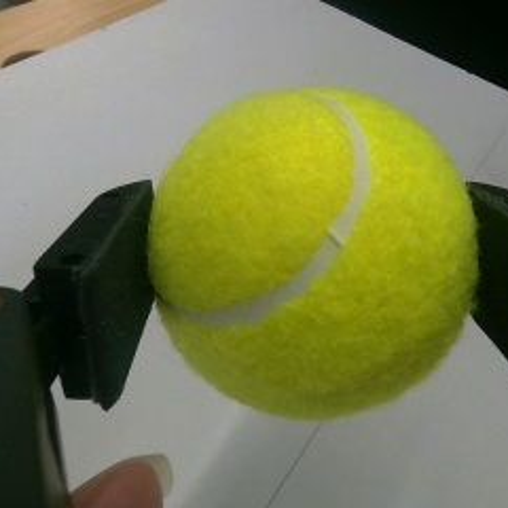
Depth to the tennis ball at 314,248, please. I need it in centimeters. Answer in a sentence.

The depth of the tennis ball at 314,248 is 7.9 centimeters.

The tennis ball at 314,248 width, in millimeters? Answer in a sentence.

The real width of the tennis ball at 314,248 is roughly 67 millimeters.

